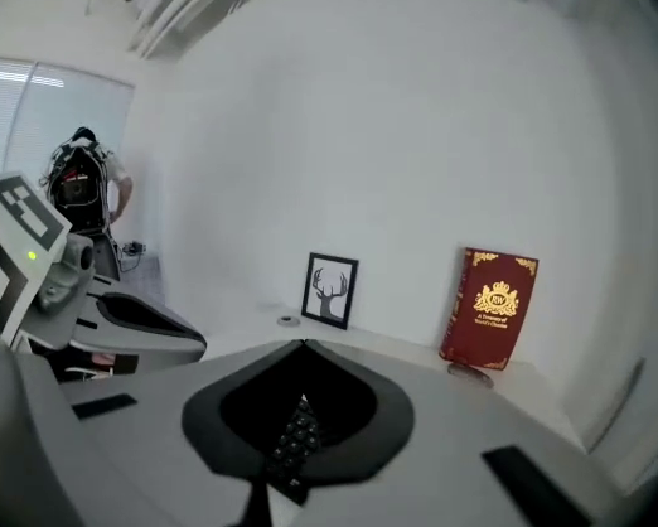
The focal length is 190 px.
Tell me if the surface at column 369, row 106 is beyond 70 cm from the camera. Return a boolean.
False
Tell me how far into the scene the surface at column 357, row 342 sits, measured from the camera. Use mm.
Approximately 478 mm.
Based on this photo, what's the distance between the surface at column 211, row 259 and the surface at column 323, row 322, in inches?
Approximately 25 in.
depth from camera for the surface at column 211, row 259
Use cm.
Approximately 80 cm.
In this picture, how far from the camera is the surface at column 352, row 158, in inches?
Approximately 19 in.
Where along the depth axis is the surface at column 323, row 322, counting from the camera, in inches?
Approximately 22 in.
